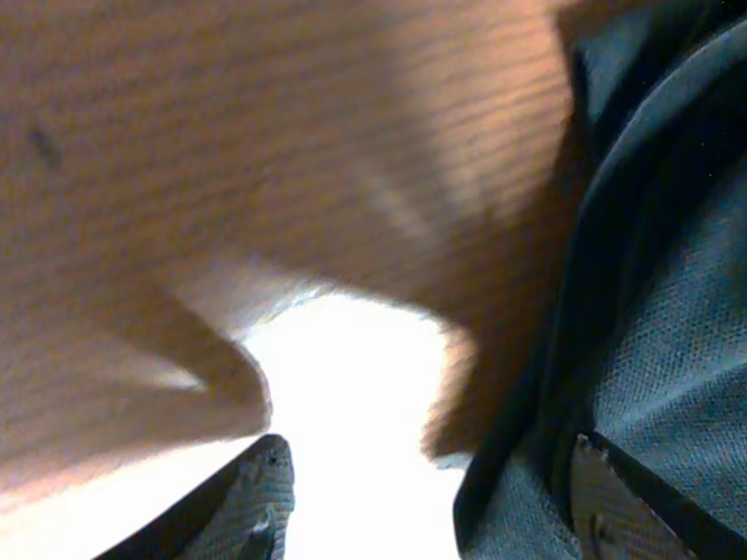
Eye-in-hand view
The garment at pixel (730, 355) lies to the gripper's right.
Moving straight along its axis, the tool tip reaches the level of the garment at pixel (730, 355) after 0.7in.
